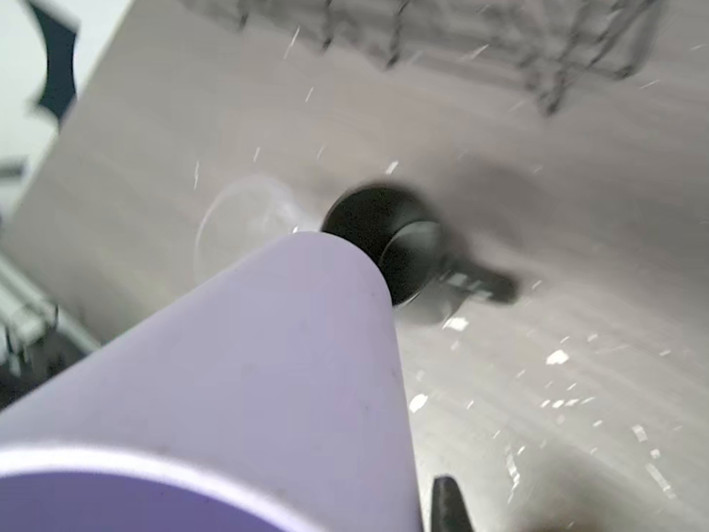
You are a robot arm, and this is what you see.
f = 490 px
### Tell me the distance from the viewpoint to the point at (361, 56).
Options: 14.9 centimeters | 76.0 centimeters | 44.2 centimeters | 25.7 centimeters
44.2 centimeters

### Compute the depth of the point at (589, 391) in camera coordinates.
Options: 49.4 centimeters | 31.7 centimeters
31.7 centimeters

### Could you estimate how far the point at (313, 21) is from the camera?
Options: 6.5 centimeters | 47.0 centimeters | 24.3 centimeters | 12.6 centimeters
47.0 centimeters

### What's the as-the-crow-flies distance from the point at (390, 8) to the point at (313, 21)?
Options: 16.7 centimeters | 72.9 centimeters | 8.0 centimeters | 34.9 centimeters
8.0 centimeters

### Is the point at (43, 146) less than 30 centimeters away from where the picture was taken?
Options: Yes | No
No

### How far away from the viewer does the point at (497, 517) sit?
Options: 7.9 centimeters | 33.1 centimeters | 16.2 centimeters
33.1 centimeters

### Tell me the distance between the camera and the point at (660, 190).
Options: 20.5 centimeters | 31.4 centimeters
31.4 centimeters

